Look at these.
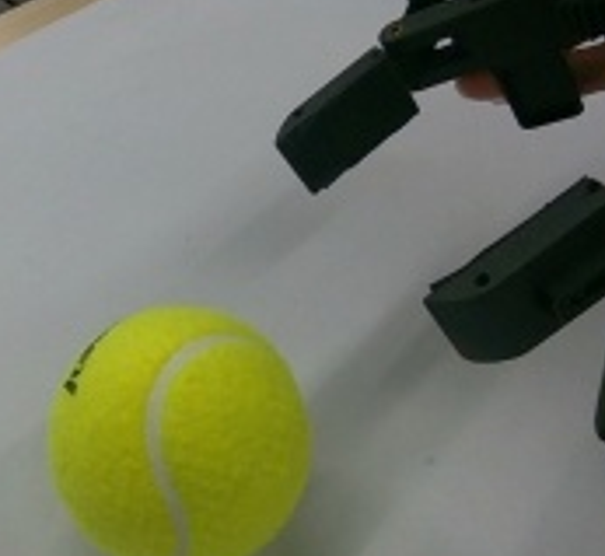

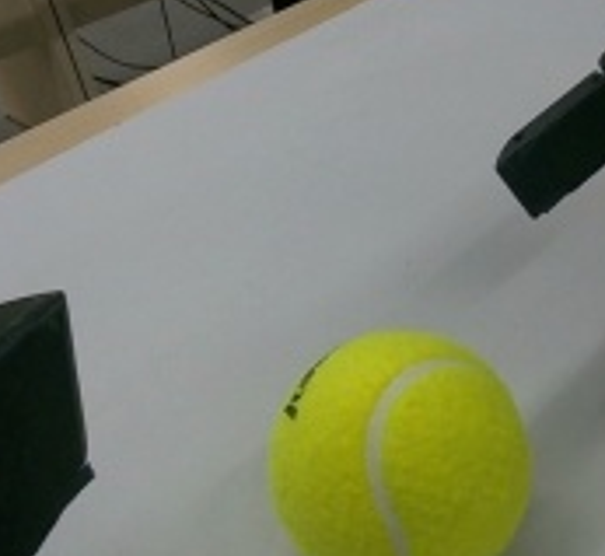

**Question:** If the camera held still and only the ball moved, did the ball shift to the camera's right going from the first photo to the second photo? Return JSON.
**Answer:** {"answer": "yes"}

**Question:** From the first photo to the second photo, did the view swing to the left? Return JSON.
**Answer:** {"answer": "yes"}

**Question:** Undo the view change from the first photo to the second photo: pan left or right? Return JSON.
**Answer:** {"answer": "right"}

